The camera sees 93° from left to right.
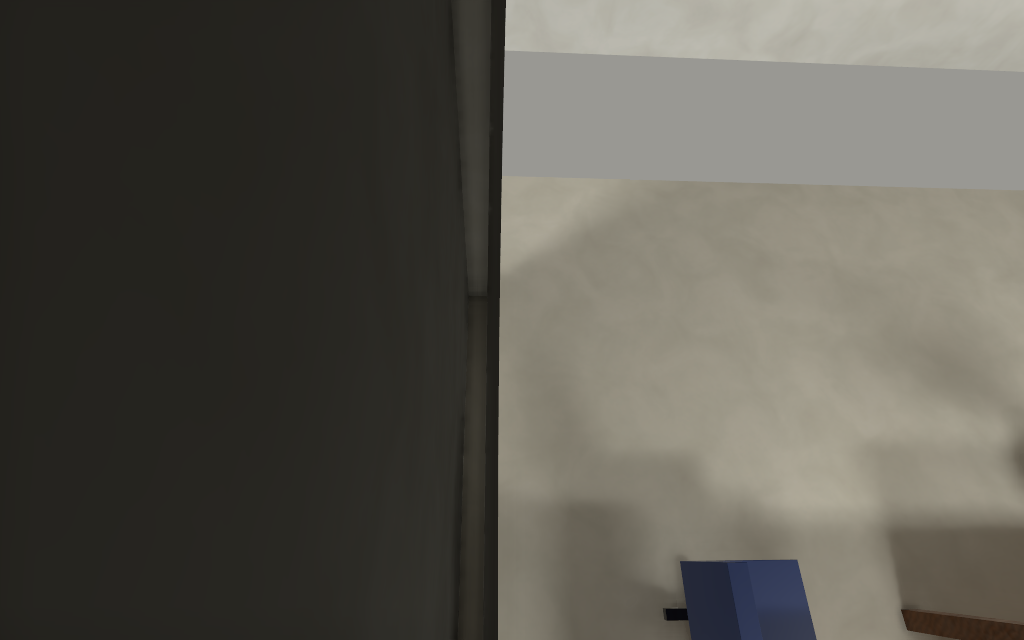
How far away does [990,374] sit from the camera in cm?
302.3

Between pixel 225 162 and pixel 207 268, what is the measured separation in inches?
2.02

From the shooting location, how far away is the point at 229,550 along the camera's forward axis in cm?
22.7

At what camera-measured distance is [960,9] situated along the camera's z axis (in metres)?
3.872

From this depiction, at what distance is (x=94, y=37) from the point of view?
0.479 feet

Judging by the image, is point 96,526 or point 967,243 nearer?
point 96,526

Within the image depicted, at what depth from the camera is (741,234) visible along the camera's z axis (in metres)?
3.405

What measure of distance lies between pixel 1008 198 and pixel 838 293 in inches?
72.18

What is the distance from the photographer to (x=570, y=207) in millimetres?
3432

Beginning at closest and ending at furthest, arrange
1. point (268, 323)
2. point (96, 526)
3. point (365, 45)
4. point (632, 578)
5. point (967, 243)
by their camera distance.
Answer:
point (96, 526)
point (268, 323)
point (365, 45)
point (632, 578)
point (967, 243)

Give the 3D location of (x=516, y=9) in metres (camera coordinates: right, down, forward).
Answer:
(0.036, -2.462, 3.833)

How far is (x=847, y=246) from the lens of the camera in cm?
340.7

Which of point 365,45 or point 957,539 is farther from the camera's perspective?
point 957,539

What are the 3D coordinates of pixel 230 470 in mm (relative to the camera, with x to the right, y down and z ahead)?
(-132, 71, 227)

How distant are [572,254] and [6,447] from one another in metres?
3.216

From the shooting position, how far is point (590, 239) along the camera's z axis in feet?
10.889

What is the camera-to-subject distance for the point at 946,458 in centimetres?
277.3

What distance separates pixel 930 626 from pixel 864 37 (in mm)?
4344

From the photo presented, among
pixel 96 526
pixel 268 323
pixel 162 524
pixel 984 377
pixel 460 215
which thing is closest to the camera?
pixel 96 526

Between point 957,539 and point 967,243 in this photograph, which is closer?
point 957,539

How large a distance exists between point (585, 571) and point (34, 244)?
8.772ft

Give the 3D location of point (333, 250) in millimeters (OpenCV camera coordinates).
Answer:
(-138, -54, 375)

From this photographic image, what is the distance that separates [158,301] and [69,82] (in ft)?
0.236
